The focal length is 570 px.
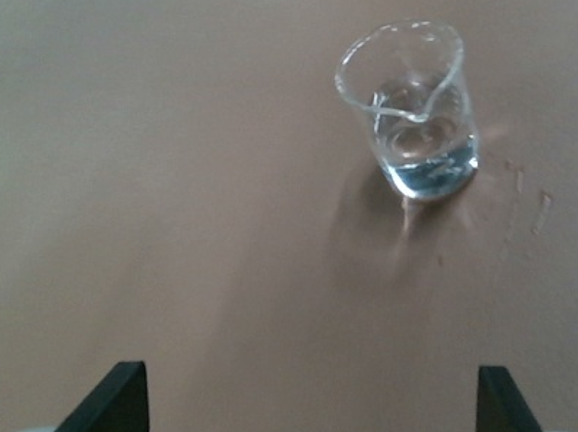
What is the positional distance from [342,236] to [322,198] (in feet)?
0.08

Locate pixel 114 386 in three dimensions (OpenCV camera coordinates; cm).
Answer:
(-4.1, 4.0, 14.2)

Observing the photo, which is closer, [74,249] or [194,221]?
[194,221]

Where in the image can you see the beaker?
(412, 112)

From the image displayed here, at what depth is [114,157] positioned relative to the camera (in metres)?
0.34

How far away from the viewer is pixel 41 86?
0.43 m

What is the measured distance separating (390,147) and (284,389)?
4.07 inches

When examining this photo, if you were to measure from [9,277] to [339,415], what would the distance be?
209 millimetres

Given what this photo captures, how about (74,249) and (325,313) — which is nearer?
(325,313)

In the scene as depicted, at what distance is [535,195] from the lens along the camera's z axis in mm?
216

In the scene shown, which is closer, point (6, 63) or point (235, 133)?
point (235, 133)

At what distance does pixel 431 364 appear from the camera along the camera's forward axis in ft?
0.66

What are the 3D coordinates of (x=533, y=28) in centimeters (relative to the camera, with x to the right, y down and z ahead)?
(12.1, -9.3, 26.1)

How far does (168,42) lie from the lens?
391 millimetres

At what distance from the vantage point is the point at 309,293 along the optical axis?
23.7cm

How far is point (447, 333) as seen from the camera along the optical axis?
0.667 ft

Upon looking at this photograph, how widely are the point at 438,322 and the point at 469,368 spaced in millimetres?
20

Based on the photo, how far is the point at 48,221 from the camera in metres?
0.34
